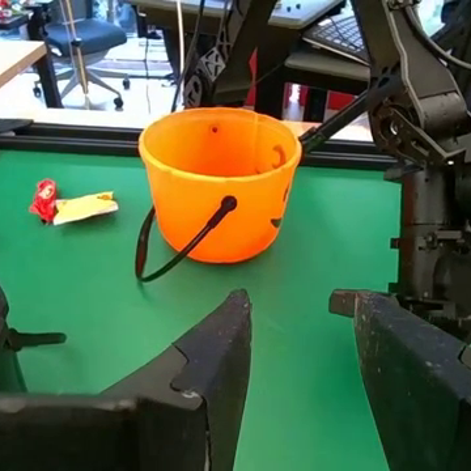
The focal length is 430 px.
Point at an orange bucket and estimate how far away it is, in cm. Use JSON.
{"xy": [219, 152], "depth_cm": 56.2}
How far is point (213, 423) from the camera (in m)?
0.07
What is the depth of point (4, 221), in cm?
54.9
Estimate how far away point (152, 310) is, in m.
0.45
